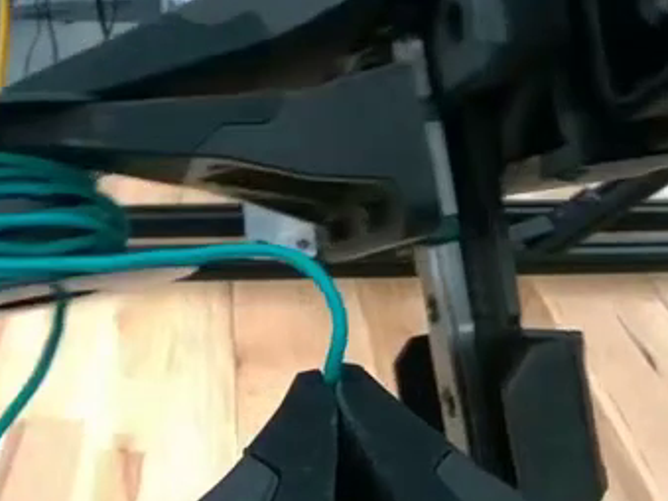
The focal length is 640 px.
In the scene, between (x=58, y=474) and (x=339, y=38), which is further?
(x=58, y=474)

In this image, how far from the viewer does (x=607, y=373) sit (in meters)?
0.42

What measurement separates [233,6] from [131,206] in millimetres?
402

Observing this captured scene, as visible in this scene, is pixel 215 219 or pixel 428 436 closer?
pixel 428 436

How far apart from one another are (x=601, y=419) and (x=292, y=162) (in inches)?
13.42

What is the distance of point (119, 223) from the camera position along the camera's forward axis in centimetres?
12.5

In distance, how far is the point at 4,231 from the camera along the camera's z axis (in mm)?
116

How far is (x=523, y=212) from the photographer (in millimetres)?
526

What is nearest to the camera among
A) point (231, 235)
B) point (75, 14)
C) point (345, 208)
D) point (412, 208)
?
point (412, 208)

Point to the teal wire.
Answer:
[14,206]

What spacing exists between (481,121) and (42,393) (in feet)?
1.09

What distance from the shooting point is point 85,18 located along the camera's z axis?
6.324ft

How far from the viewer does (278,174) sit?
0.392 feet

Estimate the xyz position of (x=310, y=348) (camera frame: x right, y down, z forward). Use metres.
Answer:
(-0.016, 0.064, 0.416)

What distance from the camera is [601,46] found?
113mm

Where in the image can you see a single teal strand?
(337, 334)

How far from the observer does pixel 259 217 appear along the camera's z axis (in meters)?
0.49

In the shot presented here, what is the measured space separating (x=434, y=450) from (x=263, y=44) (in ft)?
0.26

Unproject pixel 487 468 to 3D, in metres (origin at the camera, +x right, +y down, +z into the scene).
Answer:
(0.030, 0.043, 0.127)
